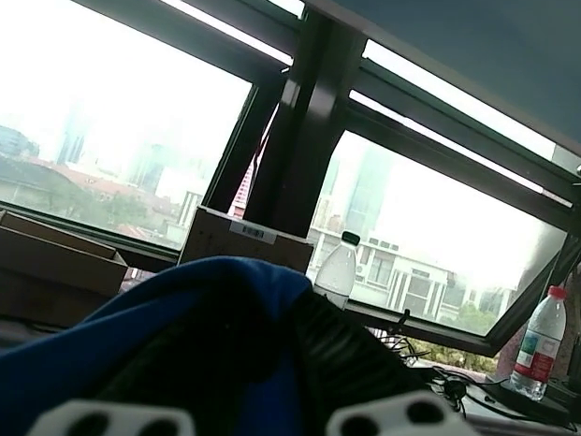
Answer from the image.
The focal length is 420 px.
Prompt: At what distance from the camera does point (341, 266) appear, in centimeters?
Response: 73.4 centimeters

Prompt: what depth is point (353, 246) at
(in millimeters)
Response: 744 millimeters

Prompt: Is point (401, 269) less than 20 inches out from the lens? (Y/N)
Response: N

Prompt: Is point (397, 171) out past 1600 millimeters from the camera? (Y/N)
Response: N

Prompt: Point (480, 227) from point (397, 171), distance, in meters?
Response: 0.267 meters

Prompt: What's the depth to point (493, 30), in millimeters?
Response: 584 millimeters

